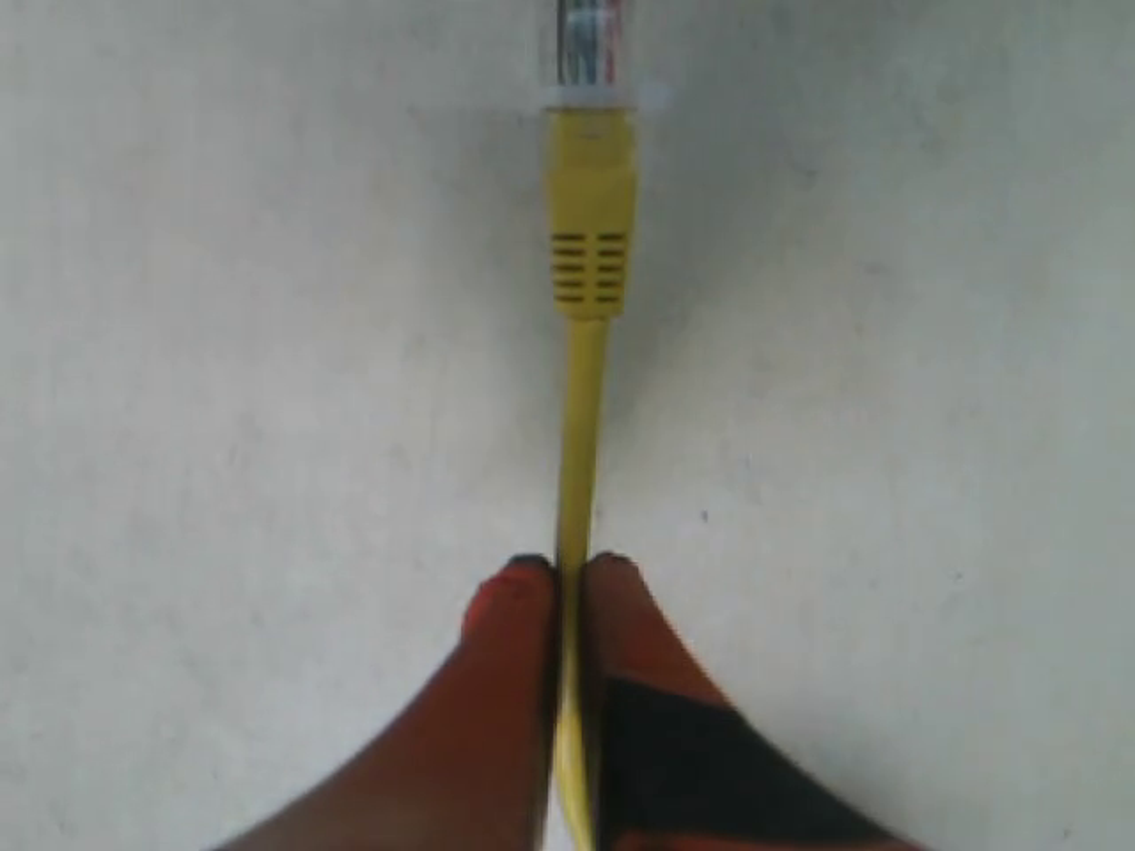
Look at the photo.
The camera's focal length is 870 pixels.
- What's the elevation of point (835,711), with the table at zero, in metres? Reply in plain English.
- Point (835,711) is 0.000 metres above the table.
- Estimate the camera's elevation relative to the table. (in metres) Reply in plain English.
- The camera is 0.148 metres above the table.
